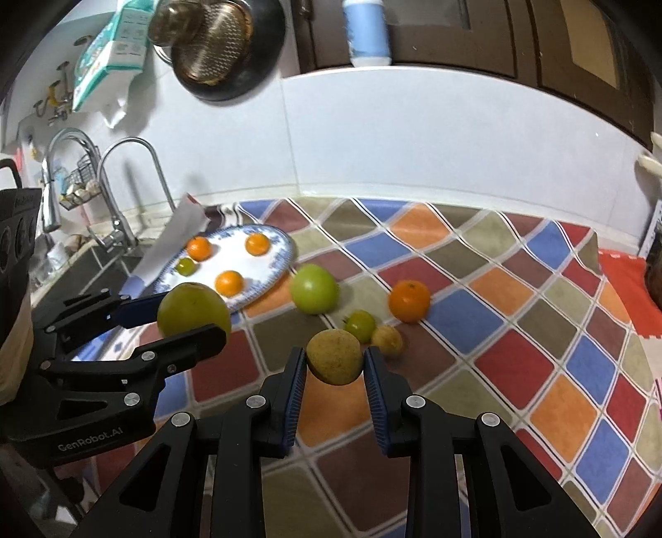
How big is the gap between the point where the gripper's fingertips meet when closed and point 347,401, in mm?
81

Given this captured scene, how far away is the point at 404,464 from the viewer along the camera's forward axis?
14.2 centimetres

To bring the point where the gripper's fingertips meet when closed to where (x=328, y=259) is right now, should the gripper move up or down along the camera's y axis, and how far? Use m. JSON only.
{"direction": "up", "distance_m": 0.069}

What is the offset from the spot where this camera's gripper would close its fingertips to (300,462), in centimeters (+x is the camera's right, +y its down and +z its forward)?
(-2.6, 9.2, 2.1)

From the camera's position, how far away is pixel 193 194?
477mm

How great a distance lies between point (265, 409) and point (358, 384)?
0.448 feet

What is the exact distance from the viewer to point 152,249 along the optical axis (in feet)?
1.183

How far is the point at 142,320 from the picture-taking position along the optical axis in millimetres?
138

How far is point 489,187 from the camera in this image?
31.7 centimetres

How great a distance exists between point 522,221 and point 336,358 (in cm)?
35.9

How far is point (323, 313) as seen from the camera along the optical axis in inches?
10.28

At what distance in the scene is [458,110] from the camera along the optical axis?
0.260 meters

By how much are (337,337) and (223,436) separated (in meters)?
0.070

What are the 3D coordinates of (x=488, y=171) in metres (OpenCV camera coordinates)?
(0.227, -0.168, 0.302)

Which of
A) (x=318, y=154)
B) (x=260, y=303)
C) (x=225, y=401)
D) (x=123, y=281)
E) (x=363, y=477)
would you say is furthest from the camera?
(x=123, y=281)

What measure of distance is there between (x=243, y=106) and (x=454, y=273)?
0.414 meters

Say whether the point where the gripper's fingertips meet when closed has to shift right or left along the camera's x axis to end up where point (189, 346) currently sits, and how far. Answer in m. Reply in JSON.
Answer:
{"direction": "left", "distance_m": 0.079}

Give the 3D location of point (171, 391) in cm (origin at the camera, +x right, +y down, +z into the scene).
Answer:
(-16.1, 10.5, 19.8)

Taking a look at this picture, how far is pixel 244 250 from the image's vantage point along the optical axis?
0.372m

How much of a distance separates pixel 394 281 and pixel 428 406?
0.730 ft

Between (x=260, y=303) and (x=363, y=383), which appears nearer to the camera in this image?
(x=363, y=383)

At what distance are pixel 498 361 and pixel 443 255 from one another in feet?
0.550

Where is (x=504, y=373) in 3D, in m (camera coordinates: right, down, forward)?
(0.151, 0.079, 0.181)

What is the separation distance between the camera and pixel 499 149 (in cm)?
27.4

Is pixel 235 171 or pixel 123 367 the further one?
pixel 235 171

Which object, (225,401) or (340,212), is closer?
(225,401)

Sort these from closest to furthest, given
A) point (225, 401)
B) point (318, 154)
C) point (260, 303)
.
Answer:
1. point (225, 401)
2. point (260, 303)
3. point (318, 154)
